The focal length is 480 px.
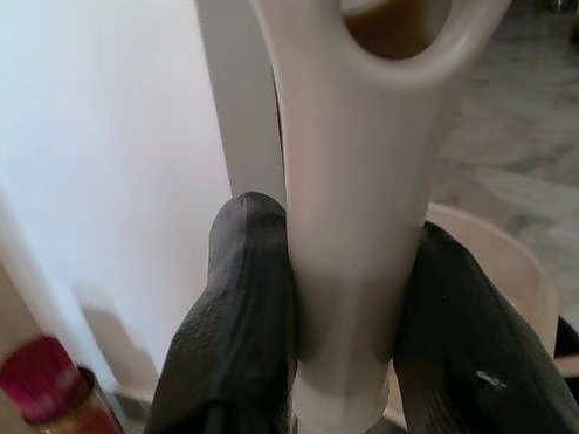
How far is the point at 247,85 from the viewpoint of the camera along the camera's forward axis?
547mm

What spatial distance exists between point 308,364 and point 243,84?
0.488 metres

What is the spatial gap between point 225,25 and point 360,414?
458 mm

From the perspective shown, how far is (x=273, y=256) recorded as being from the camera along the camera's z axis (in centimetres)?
7.3

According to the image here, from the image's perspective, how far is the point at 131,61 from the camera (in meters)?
0.495

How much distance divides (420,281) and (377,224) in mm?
17

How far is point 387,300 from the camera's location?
0.075 m

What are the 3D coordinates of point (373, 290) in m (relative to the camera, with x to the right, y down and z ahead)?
(0.013, 0.011, 0.073)

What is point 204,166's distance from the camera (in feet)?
1.783

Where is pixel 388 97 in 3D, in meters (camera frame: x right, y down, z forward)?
(0.012, -0.014, 0.055)

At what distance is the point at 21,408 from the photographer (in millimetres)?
713

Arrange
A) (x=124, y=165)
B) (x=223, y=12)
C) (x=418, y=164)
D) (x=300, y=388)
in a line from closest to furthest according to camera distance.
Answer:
(x=418, y=164) < (x=300, y=388) < (x=223, y=12) < (x=124, y=165)

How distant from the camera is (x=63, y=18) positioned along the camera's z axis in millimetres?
495

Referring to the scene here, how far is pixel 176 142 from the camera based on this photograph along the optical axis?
53.7 centimetres

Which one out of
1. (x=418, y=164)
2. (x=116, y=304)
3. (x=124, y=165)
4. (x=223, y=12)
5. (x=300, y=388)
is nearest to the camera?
(x=418, y=164)

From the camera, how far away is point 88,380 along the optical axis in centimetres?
76.8

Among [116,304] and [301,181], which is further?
[116,304]

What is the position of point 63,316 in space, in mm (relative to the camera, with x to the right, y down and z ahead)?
(-394, 173, 845)

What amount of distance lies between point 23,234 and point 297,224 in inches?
31.72

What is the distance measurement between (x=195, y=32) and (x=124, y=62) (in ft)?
0.325

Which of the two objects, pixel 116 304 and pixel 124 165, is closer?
pixel 124 165

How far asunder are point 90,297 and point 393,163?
81.7cm

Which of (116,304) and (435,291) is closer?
(435,291)
